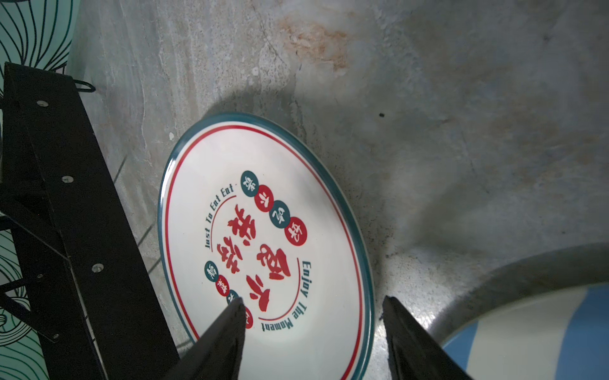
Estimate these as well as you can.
Which direction, left or right, aligns the end effector with the striped plate @ x=540, y=332?
Right
What's the approach distance from the fingertips to the red-lettered plate @ x=264, y=237?
About 5.9 centimetres
What lateral offset separates the red-lettered plate @ x=264, y=237 from the gripper's fingertips?
Left: 3.3 centimetres
